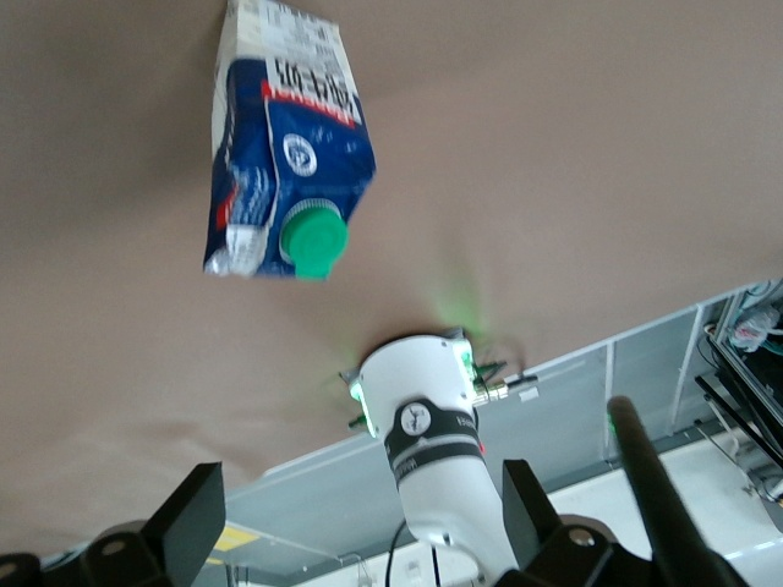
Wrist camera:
From the fingertips, how would one move along the gripper's axes to arrive at the glossy green plastic cap @ (313, 240)?
Options: left by 26 millimetres, up by 78 millimetres, forward by 66 millimetres | right by 26 millimetres, down by 78 millimetres, forward by 66 millimetres | right by 26 millimetres, up by 78 millimetres, forward by 66 millimetres | left by 26 millimetres, down by 78 millimetres, forward by 66 millimetres
Answer:
left by 26 millimetres, up by 78 millimetres, forward by 66 millimetres
